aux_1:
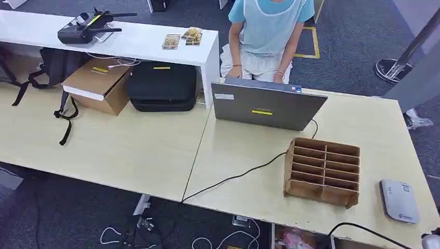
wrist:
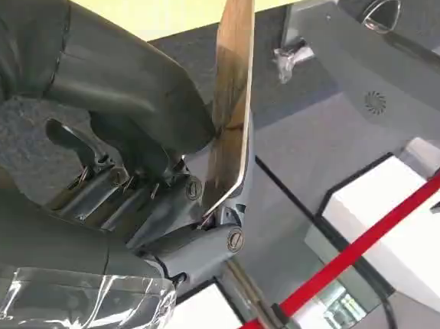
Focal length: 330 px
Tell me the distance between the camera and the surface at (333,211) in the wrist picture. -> 336 centimeters.
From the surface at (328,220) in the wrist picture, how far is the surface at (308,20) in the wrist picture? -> 255 centimeters.
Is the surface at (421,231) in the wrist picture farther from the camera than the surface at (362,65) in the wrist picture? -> Yes.
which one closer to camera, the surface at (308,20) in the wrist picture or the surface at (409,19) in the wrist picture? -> The surface at (308,20) in the wrist picture.
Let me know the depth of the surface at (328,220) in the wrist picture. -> 350 centimeters.
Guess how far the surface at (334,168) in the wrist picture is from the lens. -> 290 centimeters.
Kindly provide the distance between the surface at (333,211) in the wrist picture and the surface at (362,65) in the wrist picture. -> 238 centimeters.
